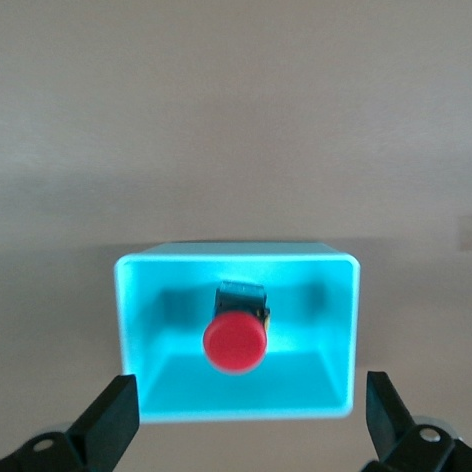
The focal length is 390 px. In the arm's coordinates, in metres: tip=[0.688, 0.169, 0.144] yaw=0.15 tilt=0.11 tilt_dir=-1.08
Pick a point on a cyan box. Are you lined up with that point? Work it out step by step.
Cyan box: at (168, 282)
Where the gripper would land: (257, 311)
Offset right in the image ≈ -0.071 m
Offset up in the image ≈ -0.001 m
Image right, in the arm's axes = (cos(yaw), sin(yaw)) = (cos(0.15), sin(0.15)) = (0.989, 0.149)
Image up, in the arm's axes = (-sin(yaw), cos(yaw)) = (-0.149, 0.989)
Move = offset right × image right + offset up × image up = -0.071 × (0.989, 0.149) + (-0.001) × (-0.149, 0.989) = (-0.070, -0.012) m
Target = tip + move = (0.688, 0.169) + (-0.070, -0.012) = (0.618, 0.157) m
Distance to move = √((-0.070)² + (-0.012)²) = 0.071 m
Lined up (within 0.02 m)? 0.071 ≥ 0.02, so no
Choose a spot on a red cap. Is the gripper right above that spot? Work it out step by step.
Red cap: at (234, 339)
Where the gripper would land: (257, 311)
Offset right in the image ≈ -0.014 m
Offset up in the image ≈ -0.012 m
Image right, in the arm's axes = (cos(yaw), sin(yaw)) = (cos(0.15), sin(0.15)) = (0.989, 0.149)
Image up, in the arm's axes = (-sin(yaw), cos(yaw)) = (-0.149, 0.989)
Move = offset right × image right + offset up × image up = -0.014 × (0.989, 0.149) + (-0.012) × (-0.149, 0.989) = (-0.012, -0.014) m
Target = tip + move = (0.688, 0.169) + (-0.012, -0.014) = (0.676, 0.155) m
Distance to move = √((-0.012)² + (-0.014)²) = 0.018 m
Lined up (within 0.02 m)? 0.018 < 0.02, so yes
